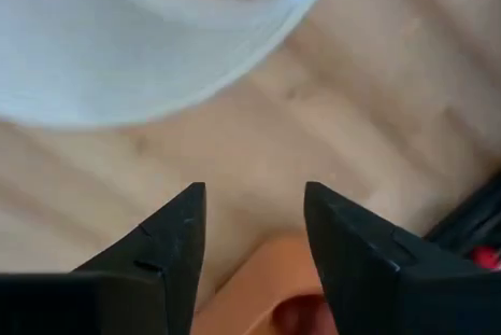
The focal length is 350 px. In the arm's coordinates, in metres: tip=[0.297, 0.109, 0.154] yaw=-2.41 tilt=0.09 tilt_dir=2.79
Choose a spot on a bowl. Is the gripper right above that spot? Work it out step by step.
Bowl: pixel (218, 8)
Going straight down, the gripper lands at: (237, 74)
Error right in the picture ~ -0.014 m
Error up in the picture ~ 0.049 m
Picture right, in the arm's axes = (cos(yaw), sin(yaw)) = (cos(-2.41), sin(-2.41)) = (-0.744, -0.668)
Picture up, in the arm's axes = (-sin(yaw), cos(yaw)) = (0.668, -0.744)
Move = error right * picture right + error up * picture up = -0.014 * (-0.744, -0.668) + 0.049 * (0.668, -0.744) = (0.043, -0.027) m
Goal = tip + move = (0.297, 0.109) + (0.043, -0.027) = (0.340, 0.082) m
Distance to move = sqrt(0.043**2 + (-0.027)**2) = 0.051 m
Lined up (within 0.02 m)? 0.051 >= 0.02, so no
